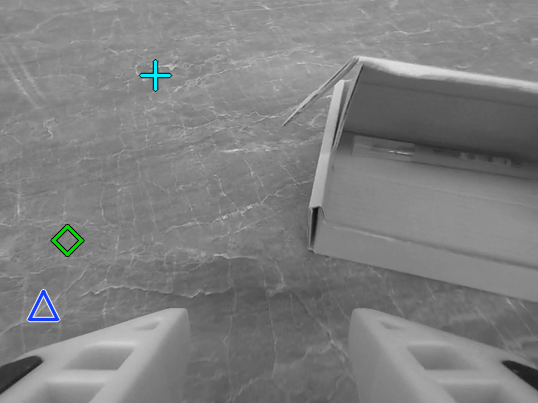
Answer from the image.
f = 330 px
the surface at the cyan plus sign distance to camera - 28 centimetres
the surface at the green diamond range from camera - 19 centimetres
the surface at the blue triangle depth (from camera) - 17 centimetres
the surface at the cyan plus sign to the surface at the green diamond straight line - 16 centimetres
